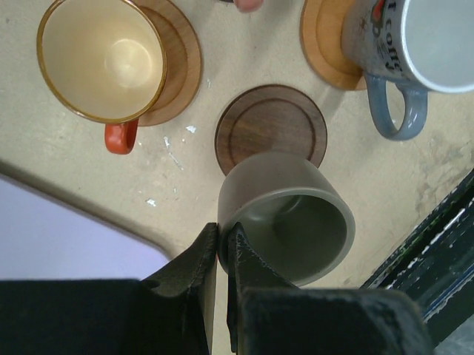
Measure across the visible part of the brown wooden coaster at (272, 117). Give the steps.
Actual size ≈ 8.5 cm
Edge pixels: (216, 133), (325, 122)
Size in the image = √((325 - 216)² + (133 - 122)²) = 110 px
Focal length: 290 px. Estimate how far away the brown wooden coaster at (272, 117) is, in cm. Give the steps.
Distance from the camera = focal length · actual size / size in the image = 290 · 8.5 / 110 = 22.4 cm
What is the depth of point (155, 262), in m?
0.259
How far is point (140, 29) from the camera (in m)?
0.172
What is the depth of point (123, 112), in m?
0.161
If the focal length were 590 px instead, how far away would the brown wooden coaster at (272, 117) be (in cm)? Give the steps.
Distance from the camera = focal length · actual size / size in the image = 590 · 8.5 / 110 = 45.6 cm
